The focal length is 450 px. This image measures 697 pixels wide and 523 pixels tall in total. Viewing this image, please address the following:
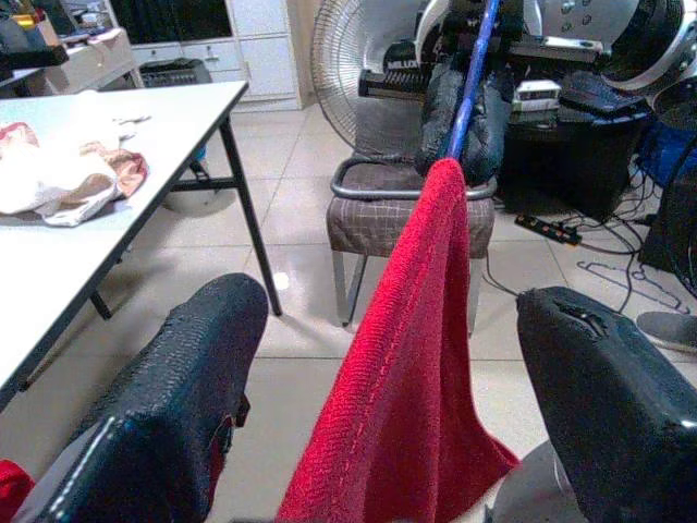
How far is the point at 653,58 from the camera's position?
288 mm

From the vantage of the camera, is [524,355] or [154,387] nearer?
[154,387]

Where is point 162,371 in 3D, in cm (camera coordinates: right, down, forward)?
(-2.7, 1.6, 6.3)

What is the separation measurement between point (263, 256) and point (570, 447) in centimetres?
123.5

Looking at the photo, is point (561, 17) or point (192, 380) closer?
point (192, 380)

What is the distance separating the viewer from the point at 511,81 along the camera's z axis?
0.203m

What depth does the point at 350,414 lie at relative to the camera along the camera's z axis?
0.242 feet

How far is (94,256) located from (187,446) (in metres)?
0.523

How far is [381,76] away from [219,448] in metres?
0.230

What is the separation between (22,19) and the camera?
130.1cm

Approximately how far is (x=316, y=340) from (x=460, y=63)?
3.901 feet

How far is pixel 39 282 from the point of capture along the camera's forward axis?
1.552ft

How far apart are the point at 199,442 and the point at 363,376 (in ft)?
0.099

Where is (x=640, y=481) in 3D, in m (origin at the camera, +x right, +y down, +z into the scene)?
(0.041, 0.031, 0.062)

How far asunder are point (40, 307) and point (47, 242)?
0.452ft

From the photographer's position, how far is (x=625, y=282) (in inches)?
56.69

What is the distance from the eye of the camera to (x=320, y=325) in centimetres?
138.4

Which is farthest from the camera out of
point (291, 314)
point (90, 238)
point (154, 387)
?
point (291, 314)

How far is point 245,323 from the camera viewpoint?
0.089 meters

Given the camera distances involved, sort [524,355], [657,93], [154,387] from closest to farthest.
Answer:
[154,387] → [524,355] → [657,93]

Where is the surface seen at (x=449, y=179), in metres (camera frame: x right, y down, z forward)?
(0.031, -0.027, 0.138)

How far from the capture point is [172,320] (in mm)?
76

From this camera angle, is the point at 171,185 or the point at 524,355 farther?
the point at 171,185
